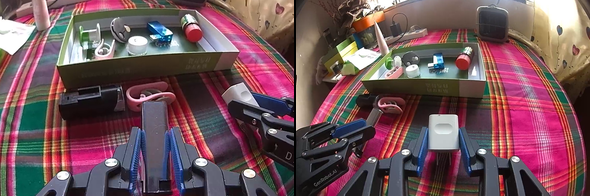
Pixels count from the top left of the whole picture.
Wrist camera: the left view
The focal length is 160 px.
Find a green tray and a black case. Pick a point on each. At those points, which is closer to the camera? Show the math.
Green tray: at (144, 67), depth: about 18.0 cm
Black case: at (91, 101), depth: about 14.0 cm
Compare the depths: 14.0 < 18.0
Closer to the camera: black case
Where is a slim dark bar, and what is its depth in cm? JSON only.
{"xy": [155, 137], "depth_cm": 11.7}
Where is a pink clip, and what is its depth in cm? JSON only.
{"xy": [147, 96], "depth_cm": 16.3}
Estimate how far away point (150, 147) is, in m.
0.113
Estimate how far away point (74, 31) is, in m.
0.242
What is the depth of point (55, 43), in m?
0.231
